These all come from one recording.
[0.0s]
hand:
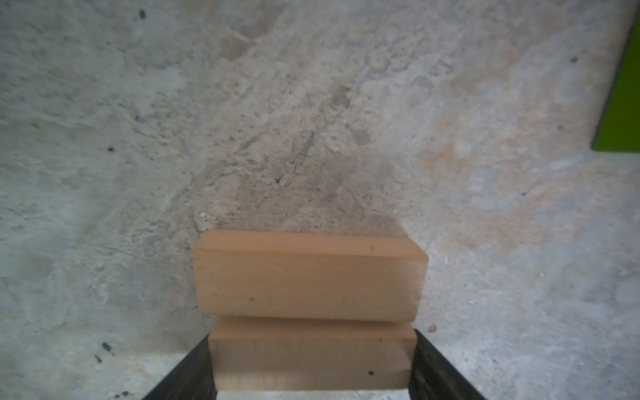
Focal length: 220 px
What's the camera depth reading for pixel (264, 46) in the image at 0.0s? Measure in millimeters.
67
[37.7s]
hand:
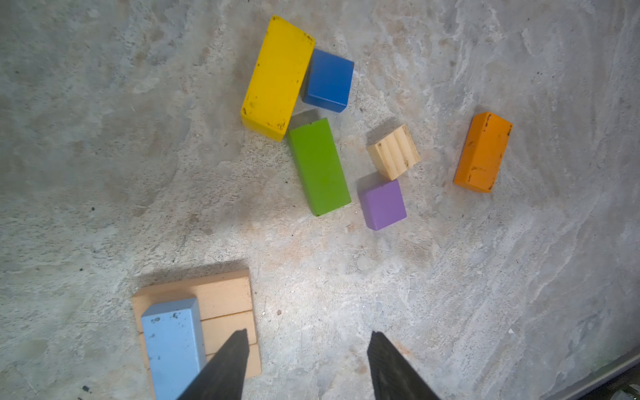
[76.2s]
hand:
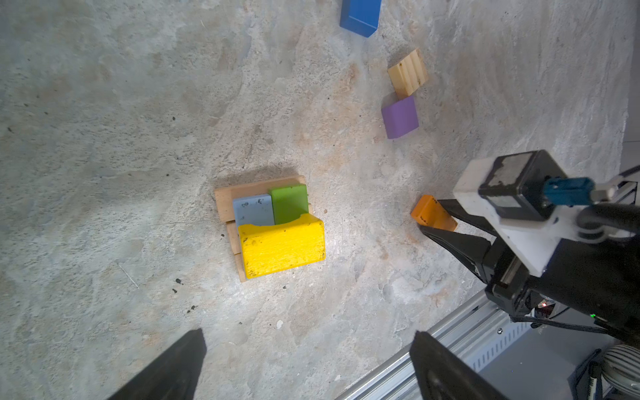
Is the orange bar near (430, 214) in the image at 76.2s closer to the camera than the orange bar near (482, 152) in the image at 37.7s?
no
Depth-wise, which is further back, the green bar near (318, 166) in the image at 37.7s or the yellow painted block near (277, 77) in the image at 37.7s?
green bar
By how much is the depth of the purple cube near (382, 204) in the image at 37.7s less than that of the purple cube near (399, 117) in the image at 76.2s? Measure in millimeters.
46
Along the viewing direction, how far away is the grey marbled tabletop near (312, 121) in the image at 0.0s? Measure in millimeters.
73
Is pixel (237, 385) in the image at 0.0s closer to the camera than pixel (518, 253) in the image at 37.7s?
yes
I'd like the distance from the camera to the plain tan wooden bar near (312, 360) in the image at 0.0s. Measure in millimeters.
78
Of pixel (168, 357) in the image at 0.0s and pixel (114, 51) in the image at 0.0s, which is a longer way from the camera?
pixel (168, 357) in the image at 0.0s
